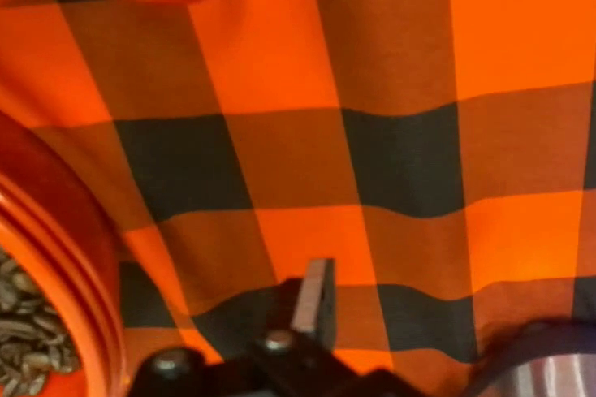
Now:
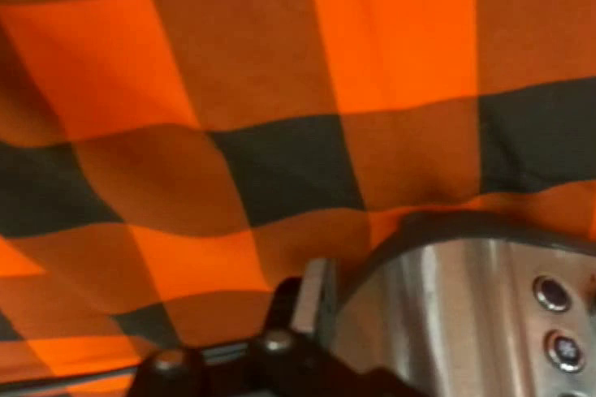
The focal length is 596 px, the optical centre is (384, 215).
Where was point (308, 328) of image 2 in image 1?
on the gripper
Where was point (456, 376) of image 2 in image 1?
out of view
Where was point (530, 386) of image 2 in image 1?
out of view
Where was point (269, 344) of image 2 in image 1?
on the gripper
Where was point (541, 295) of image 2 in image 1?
out of view
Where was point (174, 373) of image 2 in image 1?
on the gripper
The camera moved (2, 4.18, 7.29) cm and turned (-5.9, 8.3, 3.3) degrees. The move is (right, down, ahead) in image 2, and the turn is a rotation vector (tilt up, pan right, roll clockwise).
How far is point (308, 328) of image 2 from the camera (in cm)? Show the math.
In image 1: it moves with the camera, so can't triangulate
Estimated depth ≈ 12.4 cm
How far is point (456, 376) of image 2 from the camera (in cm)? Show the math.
In image 1: out of view, so can't triangulate
Estimated depth ≈ 15.5 cm
